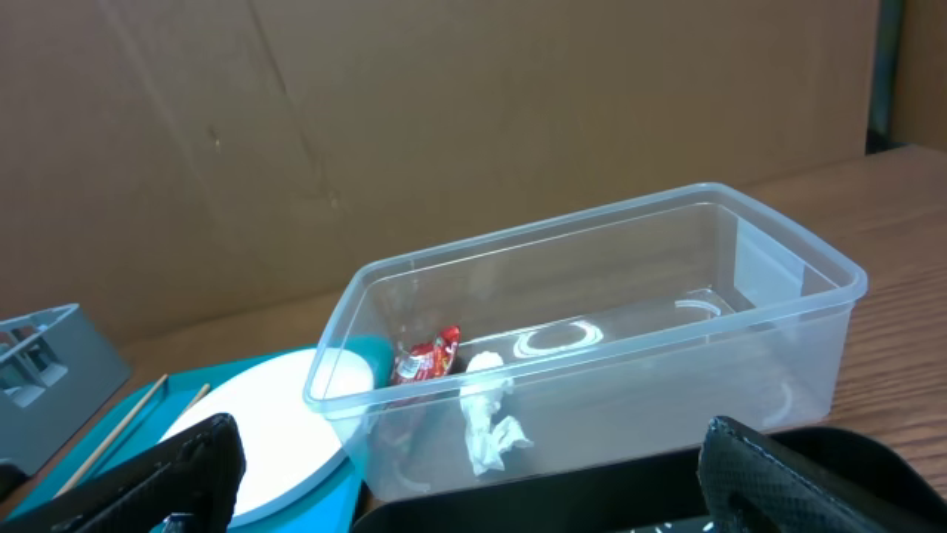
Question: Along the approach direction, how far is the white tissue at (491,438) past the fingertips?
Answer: Something like 147 millimetres.

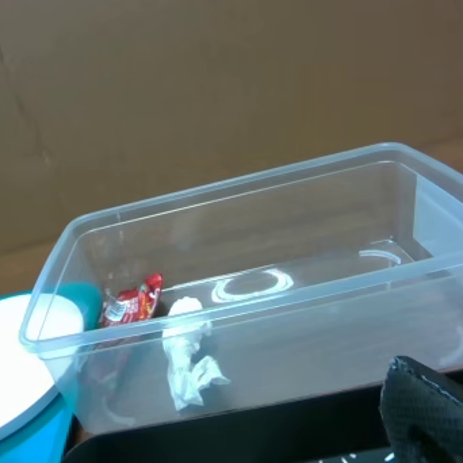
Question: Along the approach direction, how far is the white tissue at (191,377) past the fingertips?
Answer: Something like 147 millimetres.

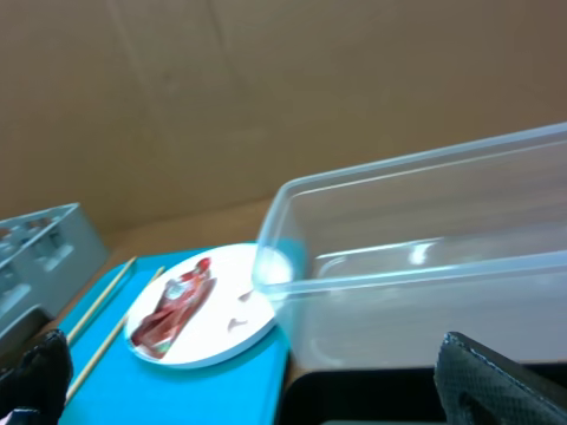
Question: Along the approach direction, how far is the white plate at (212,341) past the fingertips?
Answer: Something like 214 millimetres.

